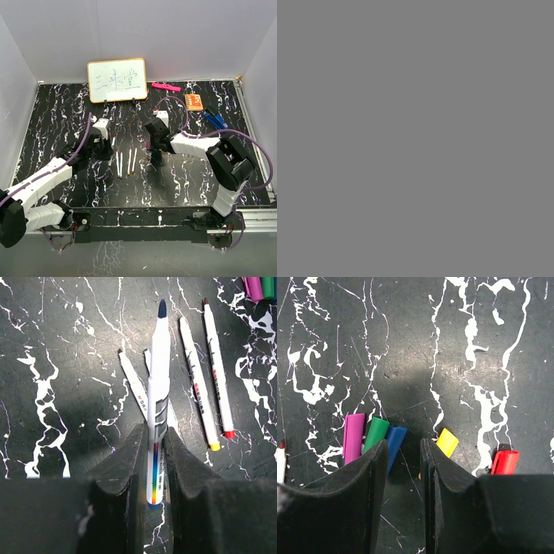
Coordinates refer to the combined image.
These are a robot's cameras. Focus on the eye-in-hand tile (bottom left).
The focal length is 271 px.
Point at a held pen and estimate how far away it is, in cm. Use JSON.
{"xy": [159, 369], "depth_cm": 11.8}
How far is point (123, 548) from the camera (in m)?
0.069
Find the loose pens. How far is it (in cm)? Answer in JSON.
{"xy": [200, 386], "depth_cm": 24.9}
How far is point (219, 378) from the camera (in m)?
0.254
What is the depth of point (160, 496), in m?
0.165
